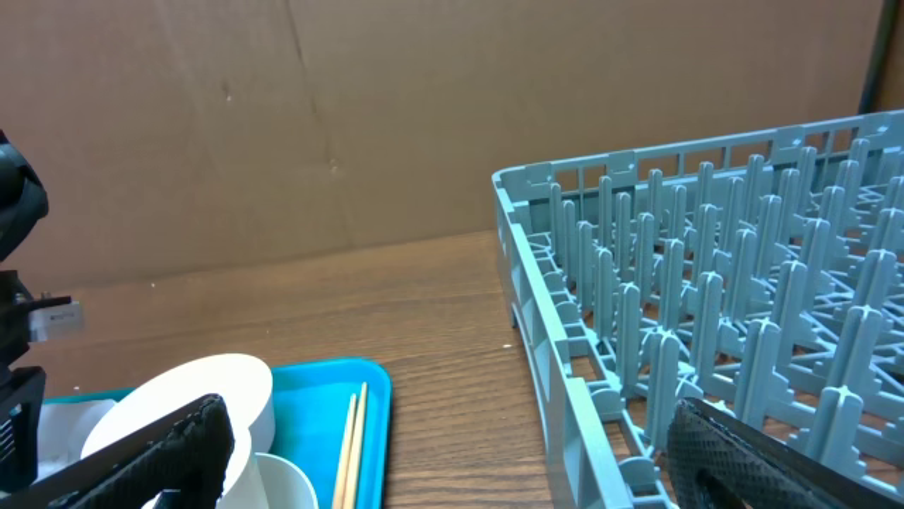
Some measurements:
left or right the dish rack at pixel (641, 228): Right
measured depth of the dish rack at pixel (641, 228): 15 inches
